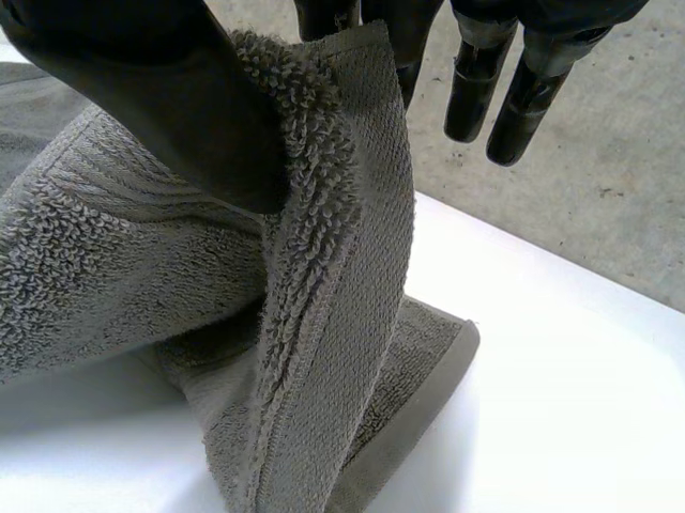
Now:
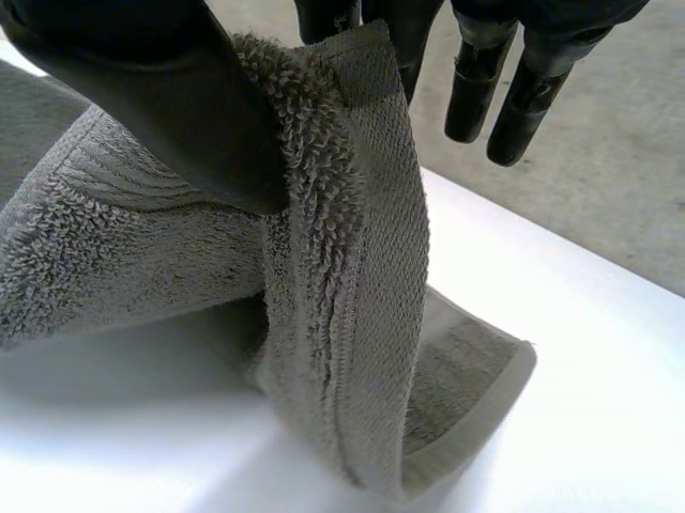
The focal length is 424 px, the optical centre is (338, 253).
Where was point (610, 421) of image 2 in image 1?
[555, 399]
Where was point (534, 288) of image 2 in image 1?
[475, 276]
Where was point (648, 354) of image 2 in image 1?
[584, 332]
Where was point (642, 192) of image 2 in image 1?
[568, 181]
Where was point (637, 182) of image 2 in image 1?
[563, 171]
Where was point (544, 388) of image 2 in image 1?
[490, 371]
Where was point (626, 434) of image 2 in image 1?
[570, 410]
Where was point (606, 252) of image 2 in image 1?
[540, 241]
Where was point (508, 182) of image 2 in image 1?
[445, 177]
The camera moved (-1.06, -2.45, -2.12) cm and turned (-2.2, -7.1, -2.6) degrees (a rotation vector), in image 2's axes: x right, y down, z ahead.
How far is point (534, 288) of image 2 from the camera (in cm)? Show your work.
In image 1: (475, 276)
Lens distortion: small
Corrected for the turn = (475, 276) rotated by (2.2, 7.1, 2.6) degrees = (535, 268)
Parallax in y = 268 - 288 = -20 px
Pixels from centre = 268 - 253 = 15 px
Depth = (focal length · move down - pixels from centre · move ahead) / parallax = (424 · (-2.45) - 15 · (-2.12)) / (-20) = (-1038.8 - (-31.8)) / (-20) = -1007 / (-20) = 50.4 cm
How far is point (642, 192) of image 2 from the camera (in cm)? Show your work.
In image 1: (568, 181)
Lens distortion: small
Corrected for the turn = (568, 181) rotated by (2.2, 7.1, 2.6) degrees = (647, 170)
Parallax in y = 170 - 192 = -22 px
Pixels from centre = 170 - 253 = -83 px
Depth = (focal length · move down - pixels from centre · move ahead) / parallax = (424 · (-2.45) - (-83) · (-2.12)) / (-22) = (-1038.8 - 175.96) / (-22) = -1214.76 / (-22) = 55.2 cm
